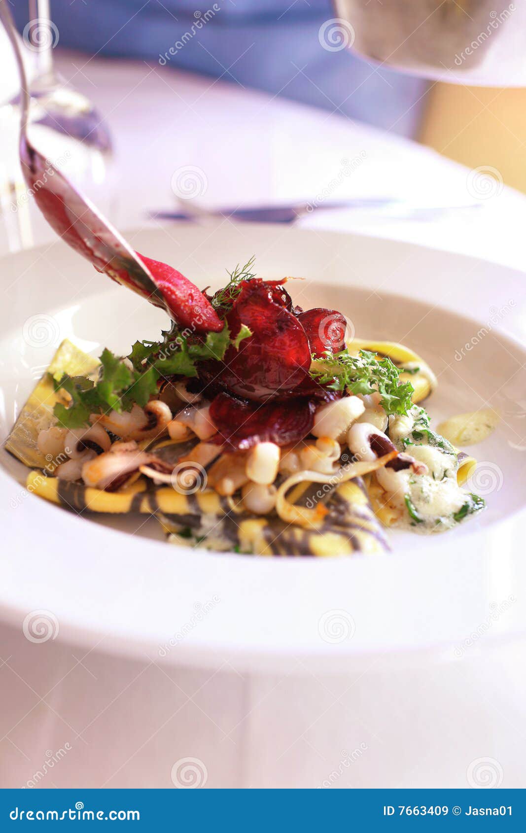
The blurred cutlery on table @ column 306, row 209 is less than 40 cm from camera, true?
(1) No (2) Yes
Answer: 1
Depth estimate for the dill sprig @ column 233, row 285, please.
(1) 82 cm (2) 21 cm (3) 41 cm (4) 163 cm
Answer: 3
Could you estimate how far the sliced beetroot @ column 264, row 346 is from the camera?
(1) 38 cm (2) 178 cm (3) 82 cm (4) 386 cm
Answer: 1
So is the spot at pixel column 417, row 434 further from the camera than 17 cm, would you say?
(1) Yes (2) No
Answer: 1
How long would a straight line from the blurred cutlery on table @ column 306, row 209 to the dill sprig @ column 233, row 285 be?
(1) 12 cm (2) 21 cm
Answer: 2
